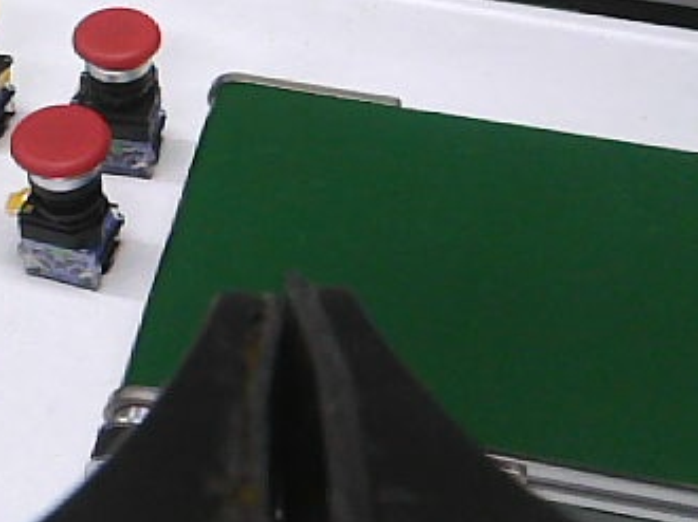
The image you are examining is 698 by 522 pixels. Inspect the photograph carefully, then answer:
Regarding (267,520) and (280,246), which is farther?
(280,246)

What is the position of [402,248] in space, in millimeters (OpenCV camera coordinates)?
(20, -5, 386)

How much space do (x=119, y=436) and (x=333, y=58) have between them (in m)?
0.29

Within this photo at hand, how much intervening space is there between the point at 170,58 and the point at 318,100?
145 mm

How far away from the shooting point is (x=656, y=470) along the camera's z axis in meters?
0.34

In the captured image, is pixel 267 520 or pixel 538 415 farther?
pixel 538 415

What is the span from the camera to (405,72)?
55.2 centimetres

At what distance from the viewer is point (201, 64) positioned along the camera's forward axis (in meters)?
0.54

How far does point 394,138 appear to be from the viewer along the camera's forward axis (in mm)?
421

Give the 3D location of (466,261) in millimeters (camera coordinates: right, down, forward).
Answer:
(42, 0, 385)

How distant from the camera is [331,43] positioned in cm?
56.1

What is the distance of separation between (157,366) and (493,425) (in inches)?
4.28

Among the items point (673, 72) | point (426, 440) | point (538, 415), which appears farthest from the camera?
point (673, 72)

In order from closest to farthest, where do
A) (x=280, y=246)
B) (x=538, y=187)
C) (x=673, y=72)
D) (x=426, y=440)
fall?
1. (x=426, y=440)
2. (x=280, y=246)
3. (x=538, y=187)
4. (x=673, y=72)

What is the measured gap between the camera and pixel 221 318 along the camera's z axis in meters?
0.10

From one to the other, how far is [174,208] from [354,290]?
5.41 inches

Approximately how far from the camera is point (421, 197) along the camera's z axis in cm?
40.2

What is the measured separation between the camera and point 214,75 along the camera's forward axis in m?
0.54

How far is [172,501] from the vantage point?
0.07 m

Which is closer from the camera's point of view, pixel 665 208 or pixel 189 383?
pixel 189 383

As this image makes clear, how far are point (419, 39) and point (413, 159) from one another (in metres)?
0.18

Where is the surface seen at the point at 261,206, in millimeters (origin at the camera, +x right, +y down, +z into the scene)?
(-33, -20, 390)

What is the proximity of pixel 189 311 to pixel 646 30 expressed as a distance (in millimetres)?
359
